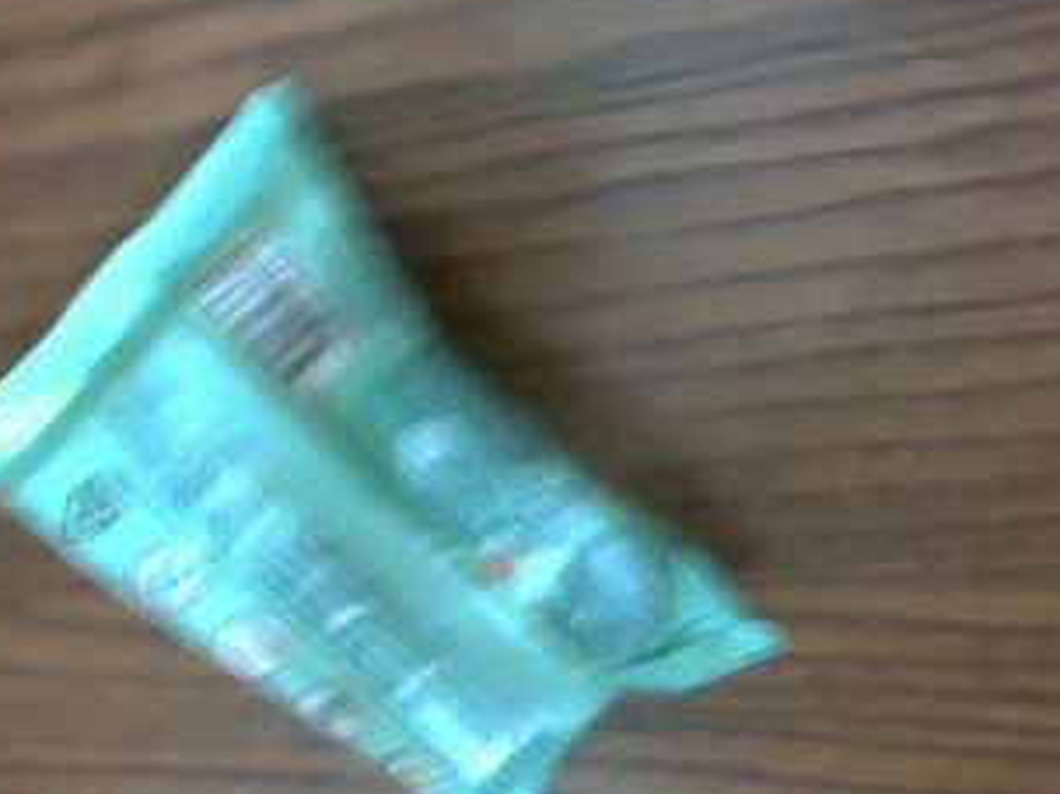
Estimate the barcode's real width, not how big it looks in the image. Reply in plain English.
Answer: The span of the barcode from edge to edge is 1.5 cm.
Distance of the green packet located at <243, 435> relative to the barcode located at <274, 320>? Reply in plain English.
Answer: The actual distance between the barcode located at <274, 320> and the green packet located at <243, 435> is close to 2.0 cm.
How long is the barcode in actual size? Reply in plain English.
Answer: Along its longest axis, the barcode measures 2.6 cm.
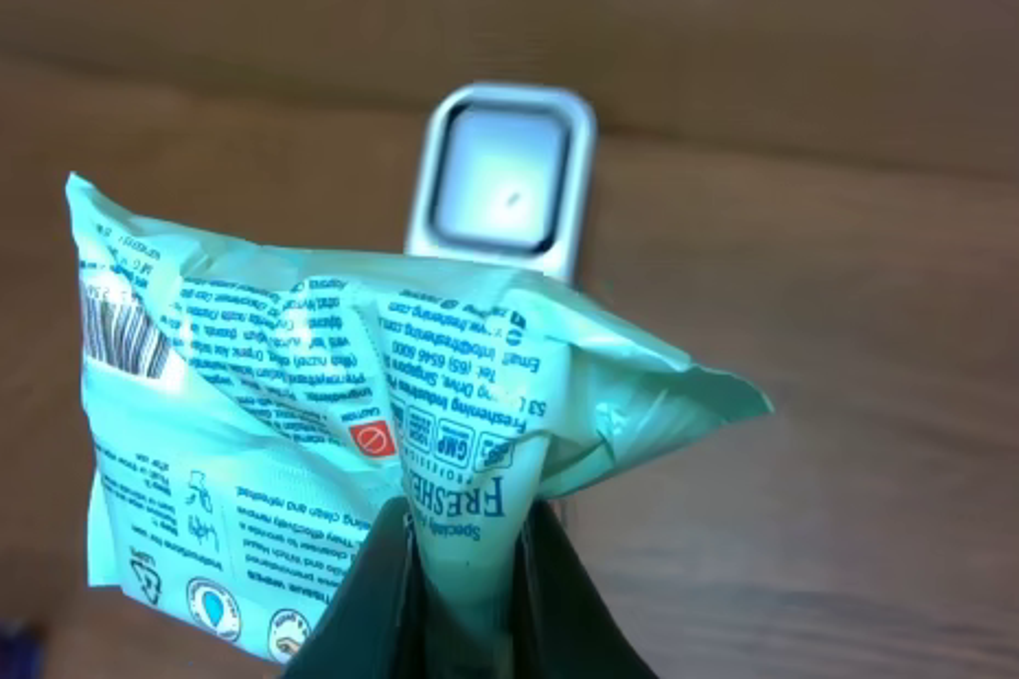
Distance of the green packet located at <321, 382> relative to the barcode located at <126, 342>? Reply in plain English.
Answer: The actual distance between the barcode located at <126, 342> and the green packet located at <321, 382> is close to 3.4 cm.
